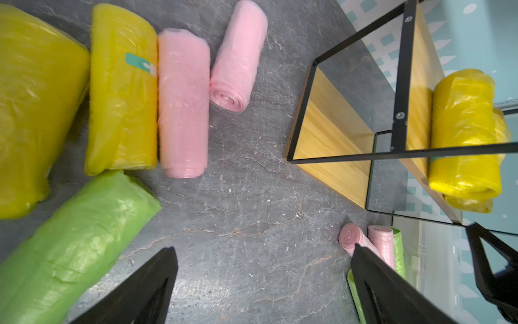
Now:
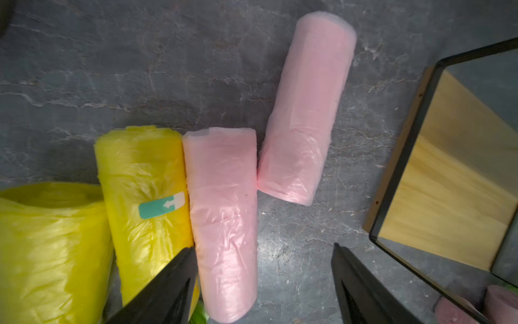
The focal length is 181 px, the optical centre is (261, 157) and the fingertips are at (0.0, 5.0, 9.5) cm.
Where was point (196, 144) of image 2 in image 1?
[169, 35]
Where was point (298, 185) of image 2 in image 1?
[238, 84]
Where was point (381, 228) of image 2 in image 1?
[293, 154]
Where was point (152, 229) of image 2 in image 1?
[131, 75]
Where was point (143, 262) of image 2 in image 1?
[119, 97]
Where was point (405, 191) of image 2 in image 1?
[305, 133]
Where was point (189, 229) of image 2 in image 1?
[157, 96]
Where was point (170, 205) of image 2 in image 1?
[147, 67]
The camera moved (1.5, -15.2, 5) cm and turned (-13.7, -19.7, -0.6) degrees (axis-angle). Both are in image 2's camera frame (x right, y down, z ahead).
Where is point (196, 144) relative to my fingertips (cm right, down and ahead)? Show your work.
Same point in image 1: (169, 35)
Lens distortion: small, but non-square pixels can throw off triangulation
Depth ≈ 12.3 cm
Right of the camera = (x - centre x) * depth / focal length = (196 - 261) * 12.3 / 181 = -4.4 cm
Down from the camera = (y - centre y) * depth / focal length = (144 - 157) * 12.3 / 181 = -0.9 cm
Offset = (right, down, depth) - fingertips = (-4.4, -0.9, 12.3) - (0.0, 5.0, 9.5) = (-4.4, -5.9, 2.8) cm
Is that point where the fingertips would close? no
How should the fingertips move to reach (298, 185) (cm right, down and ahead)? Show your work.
Same point in image 1: (238, 84)
Lens distortion: small
With the camera's turn undone = (238, 84) rotated by (13.7, 19.7, 0.6) degrees = (304, 25)
Parallax in y = 25 - 185 = -160 px
Pixels from centre = 25 - 157 = -132 px
Depth = (focal length * move down - pixels from centre * move ahead) / parallax = (181 * (-15.2) - (-132) * 5) / (-160) = (-2751.2 - (-660)) / (-160) = -2091.2 / (-160) = 13.1 cm
Right of the camera = (x - centre x) * depth / focal length = (298 - 261) * 13.1 / 181 = 2.7 cm
Down from the camera = (y - centre y) * depth / focal length = (185 - 157) * 13.1 / 181 = 2.0 cm
Offset = (right, down, depth) - fingertips = (2.7, 2.0, 13.1) - (0.0, 5.0, 9.5) = (2.7, -3.0, 3.6) cm
Is that point where the fingertips would close? no
